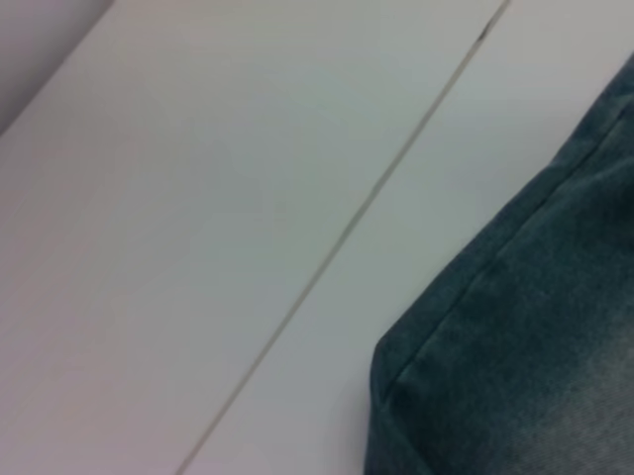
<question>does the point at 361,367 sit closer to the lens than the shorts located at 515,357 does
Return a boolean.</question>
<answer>false</answer>
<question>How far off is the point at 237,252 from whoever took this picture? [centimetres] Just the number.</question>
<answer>37.1</answer>
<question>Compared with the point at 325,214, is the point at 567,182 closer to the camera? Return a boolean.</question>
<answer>true</answer>
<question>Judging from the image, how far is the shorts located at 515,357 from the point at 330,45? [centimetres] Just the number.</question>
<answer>28.4</answer>
